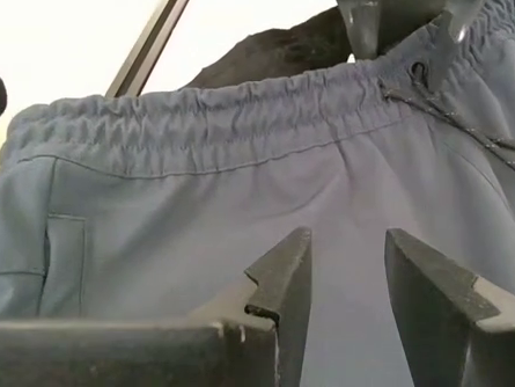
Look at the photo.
In the camera image, which way should you not move to go from the drawstring seen at (428, 104) toward the elastic waistband seen at (189, 131), left or right? right
Tallying items from right to left across the image, does the drawstring seen at (428, 104) get tallied before the elastic waistband seen at (189, 131)? yes
